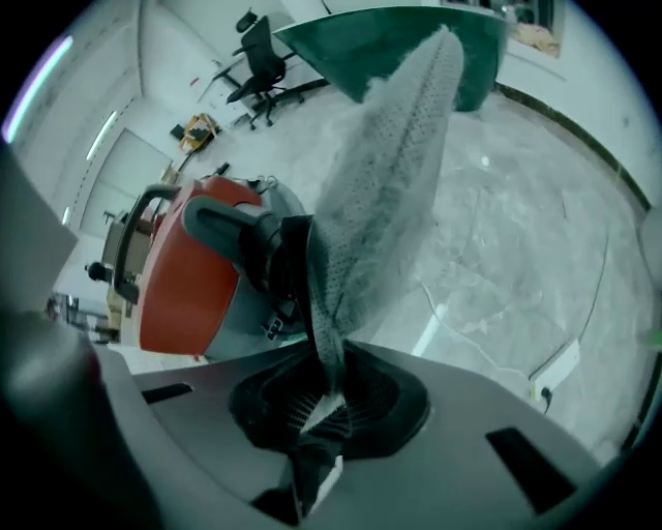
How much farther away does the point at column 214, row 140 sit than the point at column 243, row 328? About 209.5 centimeters.
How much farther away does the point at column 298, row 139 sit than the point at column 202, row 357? About 73.4 centimeters.
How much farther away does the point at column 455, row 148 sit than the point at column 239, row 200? About 31.8 centimeters.
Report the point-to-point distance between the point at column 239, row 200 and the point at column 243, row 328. About 12.1 centimeters.
